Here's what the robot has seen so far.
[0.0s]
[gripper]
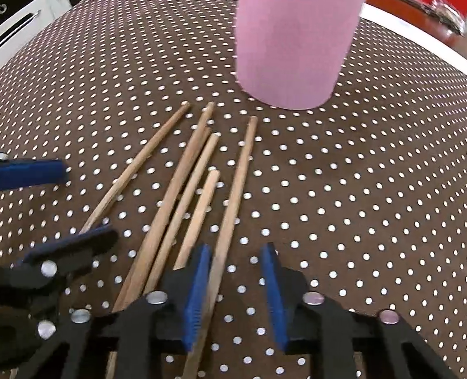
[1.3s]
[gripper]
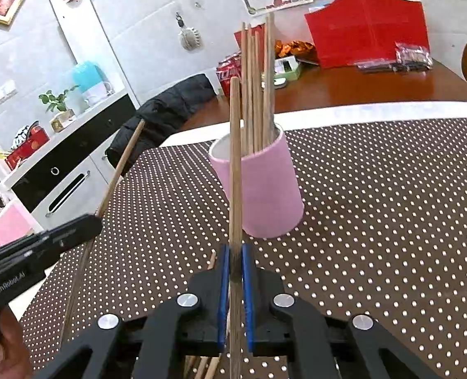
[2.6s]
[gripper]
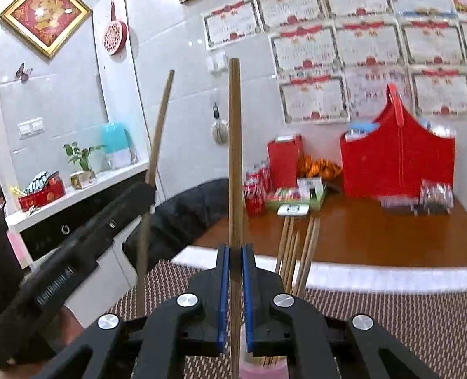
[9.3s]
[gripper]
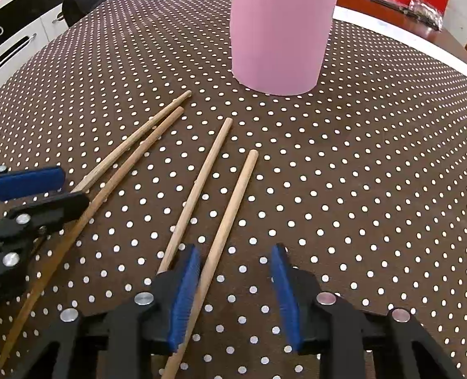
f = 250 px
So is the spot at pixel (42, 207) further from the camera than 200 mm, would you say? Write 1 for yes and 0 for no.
0

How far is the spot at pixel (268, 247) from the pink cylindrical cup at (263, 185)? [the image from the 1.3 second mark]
75 mm

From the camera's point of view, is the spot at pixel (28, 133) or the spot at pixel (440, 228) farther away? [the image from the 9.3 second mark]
the spot at pixel (28, 133)

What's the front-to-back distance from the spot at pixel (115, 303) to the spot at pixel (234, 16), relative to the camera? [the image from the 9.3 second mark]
51 mm

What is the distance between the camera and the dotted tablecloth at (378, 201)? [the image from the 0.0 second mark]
141 mm

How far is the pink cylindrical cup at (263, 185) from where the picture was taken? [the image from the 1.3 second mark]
243 mm

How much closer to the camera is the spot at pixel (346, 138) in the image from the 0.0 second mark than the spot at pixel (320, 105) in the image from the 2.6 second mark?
770 mm

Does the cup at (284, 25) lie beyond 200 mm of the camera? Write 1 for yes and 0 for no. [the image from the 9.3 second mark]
0

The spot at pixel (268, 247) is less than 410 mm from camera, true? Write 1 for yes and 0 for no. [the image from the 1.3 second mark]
1

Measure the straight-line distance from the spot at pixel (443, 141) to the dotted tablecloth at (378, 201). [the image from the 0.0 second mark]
111 mm

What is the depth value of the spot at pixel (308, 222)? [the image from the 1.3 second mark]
283 mm

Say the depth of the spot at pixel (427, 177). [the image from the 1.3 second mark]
252 mm

